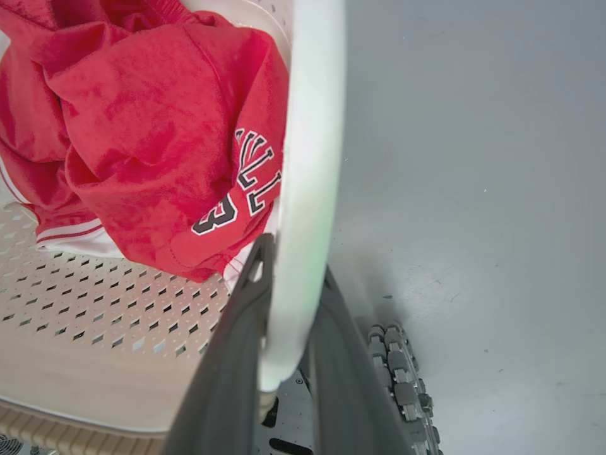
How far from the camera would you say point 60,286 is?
203mm

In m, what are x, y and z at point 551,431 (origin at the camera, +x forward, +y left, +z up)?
(0.420, -0.329, -0.270)

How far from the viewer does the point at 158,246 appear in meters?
0.216

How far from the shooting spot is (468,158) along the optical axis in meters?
0.320

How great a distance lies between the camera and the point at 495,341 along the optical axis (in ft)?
1.262

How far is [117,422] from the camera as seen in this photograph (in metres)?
0.123

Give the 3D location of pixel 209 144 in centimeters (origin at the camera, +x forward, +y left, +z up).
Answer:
(19.4, 6.0, 5.3)

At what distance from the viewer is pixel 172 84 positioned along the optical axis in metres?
0.184

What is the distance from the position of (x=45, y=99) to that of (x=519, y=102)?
0.393 metres

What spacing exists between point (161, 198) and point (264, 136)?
0.257 feet

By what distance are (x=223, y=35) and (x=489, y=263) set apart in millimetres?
341

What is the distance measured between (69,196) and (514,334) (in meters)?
0.478

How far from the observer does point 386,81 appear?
0.306m

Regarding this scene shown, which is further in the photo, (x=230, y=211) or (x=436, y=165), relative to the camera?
(x=436, y=165)

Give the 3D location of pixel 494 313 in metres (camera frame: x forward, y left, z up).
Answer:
(0.372, -0.220, -0.098)

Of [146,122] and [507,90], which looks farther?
[507,90]

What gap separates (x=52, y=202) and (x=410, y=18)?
0.344m

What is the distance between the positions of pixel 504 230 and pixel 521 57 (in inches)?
6.49

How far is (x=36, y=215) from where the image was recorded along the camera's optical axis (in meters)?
0.240

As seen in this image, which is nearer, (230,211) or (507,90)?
(230,211)

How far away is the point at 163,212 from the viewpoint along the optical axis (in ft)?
0.667
